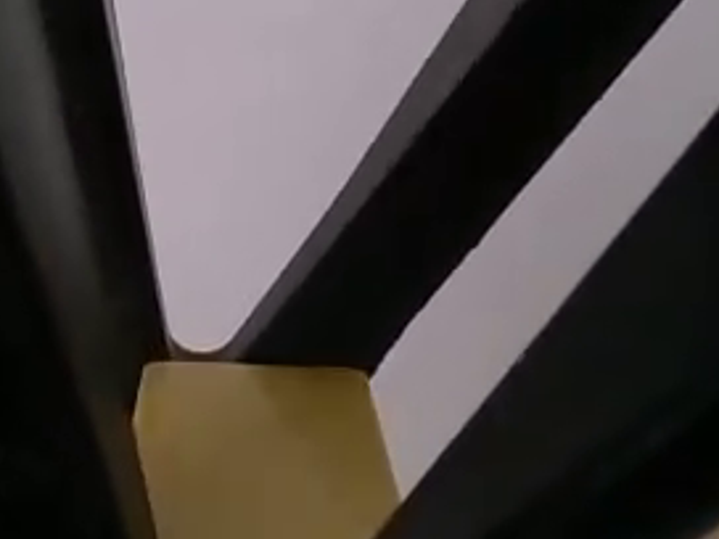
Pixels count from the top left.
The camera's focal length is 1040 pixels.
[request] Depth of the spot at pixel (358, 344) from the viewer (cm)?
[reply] 9.3 cm.
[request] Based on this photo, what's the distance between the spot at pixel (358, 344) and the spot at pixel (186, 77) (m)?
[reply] 0.220 m.
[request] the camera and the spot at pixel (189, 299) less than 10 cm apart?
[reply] No.
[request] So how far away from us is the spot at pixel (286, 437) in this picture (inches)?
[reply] 3.2 in.
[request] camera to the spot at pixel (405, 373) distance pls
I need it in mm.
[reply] 247 mm.
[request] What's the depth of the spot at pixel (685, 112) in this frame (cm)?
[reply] 24.3 cm.
